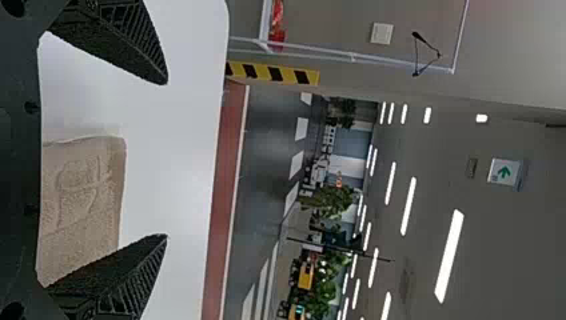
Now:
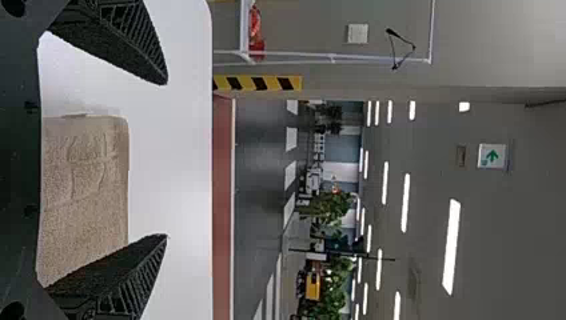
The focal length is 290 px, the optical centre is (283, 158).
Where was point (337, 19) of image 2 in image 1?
[362, 16]
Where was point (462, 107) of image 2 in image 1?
[479, 118]
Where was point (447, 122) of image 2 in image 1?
[463, 131]
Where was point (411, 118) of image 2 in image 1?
[426, 121]
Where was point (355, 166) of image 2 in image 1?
[363, 162]
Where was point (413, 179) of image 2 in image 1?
[419, 184]
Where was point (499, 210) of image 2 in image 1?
[503, 227]
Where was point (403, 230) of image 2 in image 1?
[403, 233]
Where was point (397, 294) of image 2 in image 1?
[387, 294]
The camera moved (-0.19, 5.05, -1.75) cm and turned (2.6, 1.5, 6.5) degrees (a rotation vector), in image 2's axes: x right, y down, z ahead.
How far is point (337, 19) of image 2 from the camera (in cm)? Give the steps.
Same point in image 1: (362, 16)
Lens distortion: small
Without the rotation = (362, 16) rotated by (-2.6, -1.5, -6.5) degrees = (337, 25)
Parallax in y = 25 - 19 = 6 px, too small to triangulate
Estimated depth ≈ 195.9 cm
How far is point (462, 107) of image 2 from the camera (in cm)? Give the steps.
Same point in image 1: (479, 118)
Lens distortion: small
Without the rotation = (479, 118) rotated by (-2.6, -1.5, -6.5) degrees = (462, 111)
Parallax in y = 111 - 107 = 4 px, too small to triangulate
Estimated depth ≈ 373.4 cm
